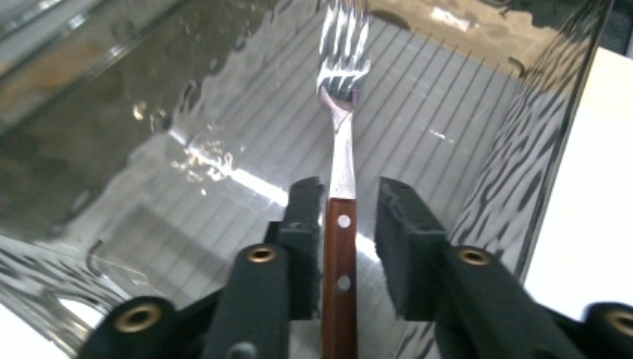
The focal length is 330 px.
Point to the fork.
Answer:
(341, 112)

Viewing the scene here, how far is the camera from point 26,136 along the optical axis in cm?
10.3

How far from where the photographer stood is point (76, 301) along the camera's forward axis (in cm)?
15.0

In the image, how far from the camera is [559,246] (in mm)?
169

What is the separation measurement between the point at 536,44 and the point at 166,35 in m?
0.214

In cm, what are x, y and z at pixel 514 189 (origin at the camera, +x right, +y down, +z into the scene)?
(7.8, 0.4, 12.7)

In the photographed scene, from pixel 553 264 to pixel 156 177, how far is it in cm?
21.2

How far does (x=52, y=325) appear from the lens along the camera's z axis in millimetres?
146

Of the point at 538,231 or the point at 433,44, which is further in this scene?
the point at 433,44

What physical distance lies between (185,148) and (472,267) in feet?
0.531

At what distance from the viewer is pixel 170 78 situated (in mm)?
146

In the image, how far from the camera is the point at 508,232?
110 millimetres

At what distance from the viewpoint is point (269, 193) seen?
175 mm

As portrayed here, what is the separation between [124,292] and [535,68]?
26.6cm

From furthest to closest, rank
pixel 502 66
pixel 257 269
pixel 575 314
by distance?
pixel 502 66 → pixel 575 314 → pixel 257 269

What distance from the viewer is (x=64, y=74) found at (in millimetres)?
124

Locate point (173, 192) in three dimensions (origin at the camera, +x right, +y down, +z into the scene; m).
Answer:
(-0.076, 0.007, 0.173)

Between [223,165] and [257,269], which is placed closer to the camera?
[257,269]
